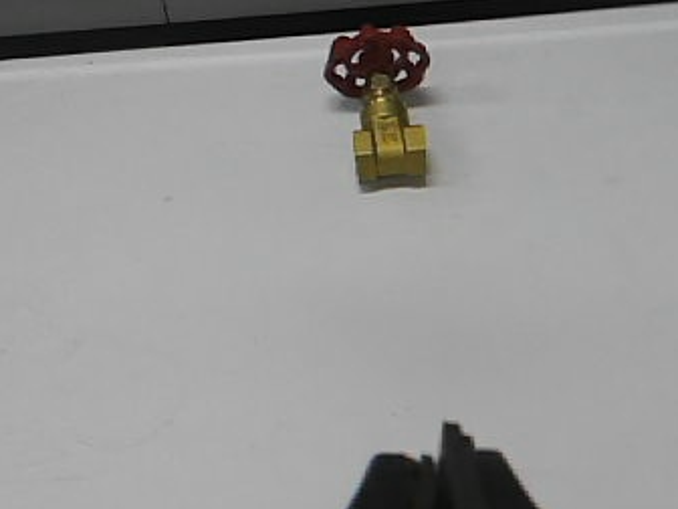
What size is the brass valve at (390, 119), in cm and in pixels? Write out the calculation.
True span ≈ 5.2 cm
Opposite edges: (390, 77), (390, 184)
Span in pixels = 184 - 77 = 107 px
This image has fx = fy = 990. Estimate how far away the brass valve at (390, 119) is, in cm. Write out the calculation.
Distance from the camera = focal length × true span / span in pixels = 990 × 5.2 / 107 = 48.1 cm
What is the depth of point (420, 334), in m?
0.416
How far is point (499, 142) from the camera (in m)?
0.490
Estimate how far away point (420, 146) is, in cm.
45.7
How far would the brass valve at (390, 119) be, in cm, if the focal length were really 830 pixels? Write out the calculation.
Distance from the camera = focal length × true span / span in pixels = 830 × 5.2 / 107 = 40.3 cm
